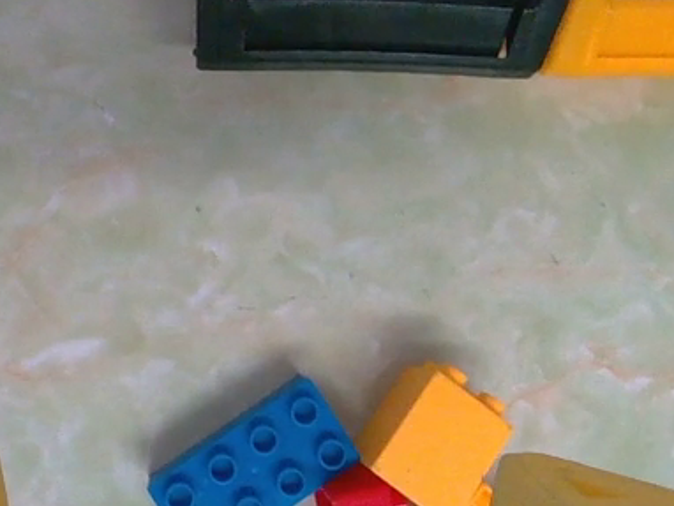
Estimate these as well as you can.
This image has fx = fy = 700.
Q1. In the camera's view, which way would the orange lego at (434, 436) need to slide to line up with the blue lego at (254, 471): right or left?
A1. Left.

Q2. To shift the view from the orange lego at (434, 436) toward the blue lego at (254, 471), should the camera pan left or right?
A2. Left.

